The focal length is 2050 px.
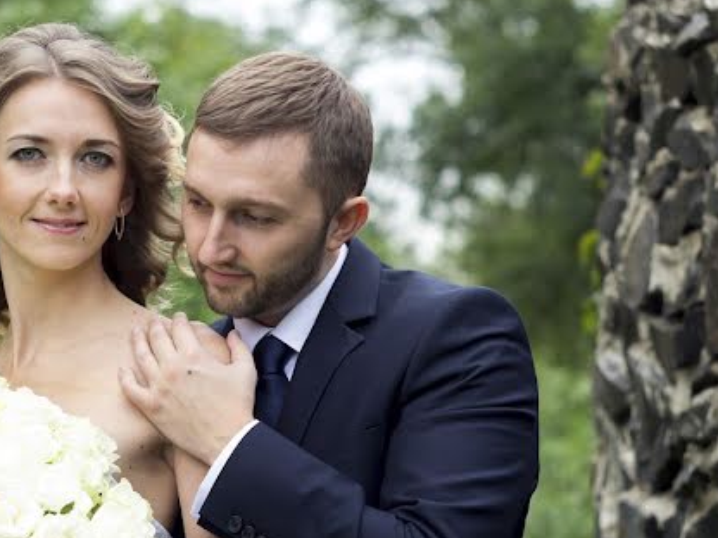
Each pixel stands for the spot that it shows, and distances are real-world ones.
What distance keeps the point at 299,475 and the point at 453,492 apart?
0.72 ft

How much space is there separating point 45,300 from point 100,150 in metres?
0.27

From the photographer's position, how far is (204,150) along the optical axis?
300 centimetres

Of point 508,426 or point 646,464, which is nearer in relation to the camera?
point 508,426

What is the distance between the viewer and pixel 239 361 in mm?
3059

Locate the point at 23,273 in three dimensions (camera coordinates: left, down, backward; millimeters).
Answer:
(548, 7, -3341)

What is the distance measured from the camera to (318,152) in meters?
3.02

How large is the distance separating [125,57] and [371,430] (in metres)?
0.81

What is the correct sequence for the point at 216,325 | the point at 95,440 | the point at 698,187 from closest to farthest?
the point at 95,440 → the point at 216,325 → the point at 698,187

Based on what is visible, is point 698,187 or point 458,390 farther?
point 698,187

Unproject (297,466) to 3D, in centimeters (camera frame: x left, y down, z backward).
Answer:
(8, 27, -282)

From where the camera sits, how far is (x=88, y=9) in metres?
13.2

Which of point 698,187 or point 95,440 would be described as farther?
point 698,187

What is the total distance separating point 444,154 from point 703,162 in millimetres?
18950

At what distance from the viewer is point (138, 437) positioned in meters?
3.12

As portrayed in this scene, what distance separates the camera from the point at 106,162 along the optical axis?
3284 mm

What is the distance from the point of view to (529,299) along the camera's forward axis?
20.7 m

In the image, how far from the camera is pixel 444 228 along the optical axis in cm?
2546

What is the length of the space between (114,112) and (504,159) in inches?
785

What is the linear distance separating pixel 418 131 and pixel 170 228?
21125 mm

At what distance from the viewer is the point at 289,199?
2987mm

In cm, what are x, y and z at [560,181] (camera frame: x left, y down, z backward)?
(-209, -90, -2156)

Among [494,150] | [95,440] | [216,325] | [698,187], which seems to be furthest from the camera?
[494,150]
